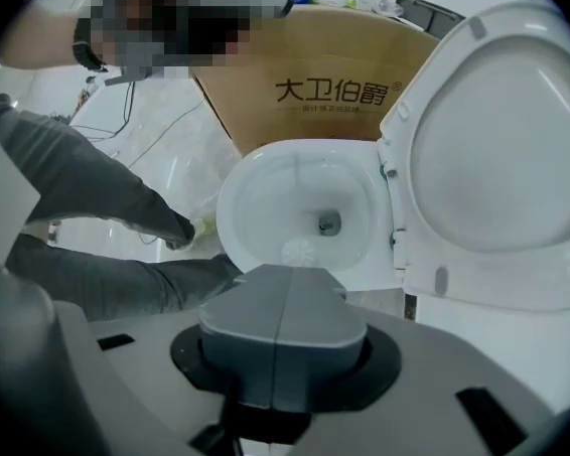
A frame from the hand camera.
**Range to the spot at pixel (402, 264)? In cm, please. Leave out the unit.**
23.9

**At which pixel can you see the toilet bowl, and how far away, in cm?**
(235, 186), 35.7 centimeters

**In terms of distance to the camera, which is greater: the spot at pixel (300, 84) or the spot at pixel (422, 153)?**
spot at pixel (300, 84)

